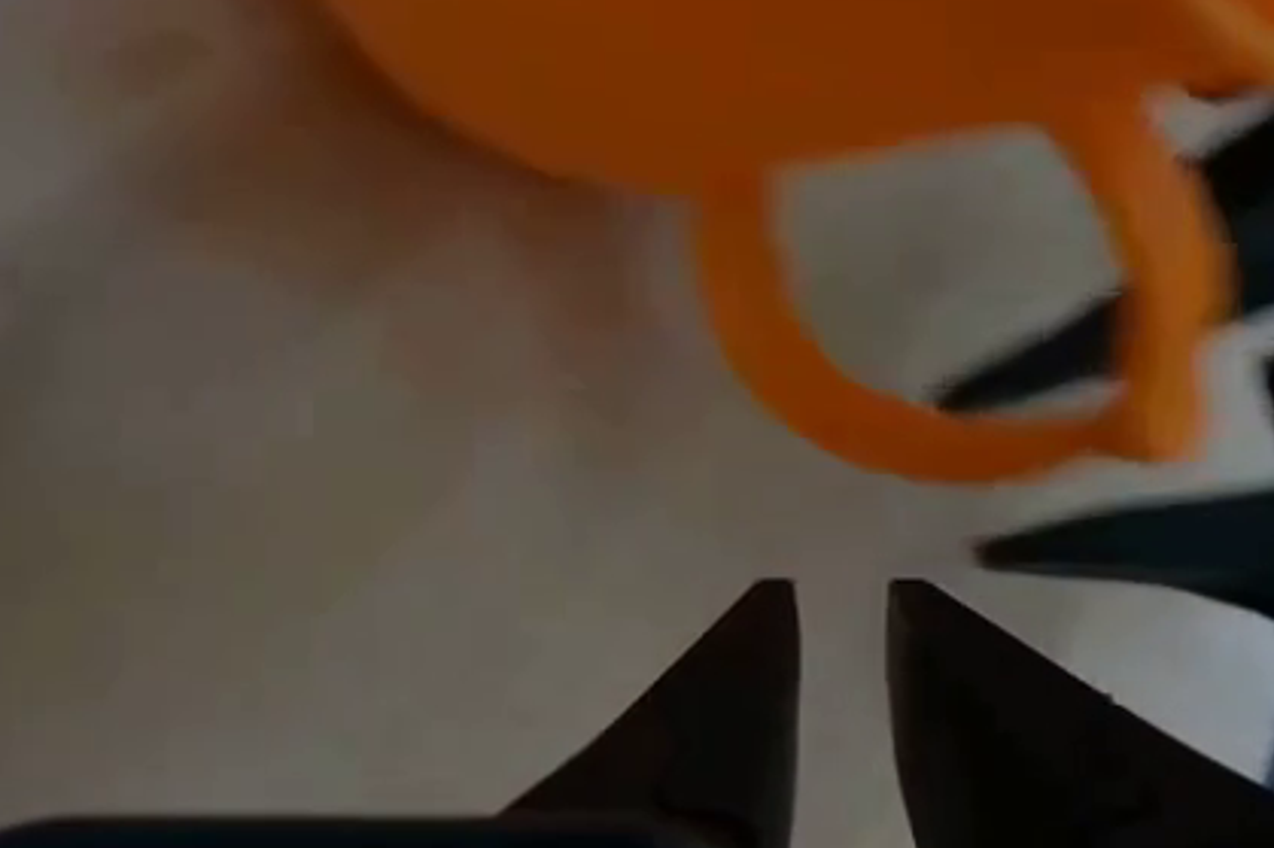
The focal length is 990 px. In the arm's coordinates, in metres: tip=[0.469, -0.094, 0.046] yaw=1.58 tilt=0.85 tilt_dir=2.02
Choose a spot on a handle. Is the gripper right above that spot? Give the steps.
Handle: pixel (962, 436)
Going straight down, the gripper lands at: (595, 588)
Offset right in the picture ~ 0.013 m
Offset up in the picture ~ 0.021 m
Picture right, in the arm's axes = (cos(yaw), sin(yaw)) = (cos(1.58), sin(1.58)) = (-0.009, 1.000)
Picture up, in the arm's axes = (-sin(yaw), cos(yaw)) = (-1.000, -0.009)
Move = offset right * picture right + offset up * picture up = 0.013 * (-0.009, 1.000) + 0.021 * (-1.000, -0.009) = (-0.021, 0.013) m
Goal = tip + move = (0.469, -0.094) + (-0.021, 0.013) = (0.448, -0.081) m
Length of the move = sqrt((-0.021)**2 + 0.013**2) = 0.025 m
Lined up (within 0.02 m)? 0.025 >= 0.02, so no
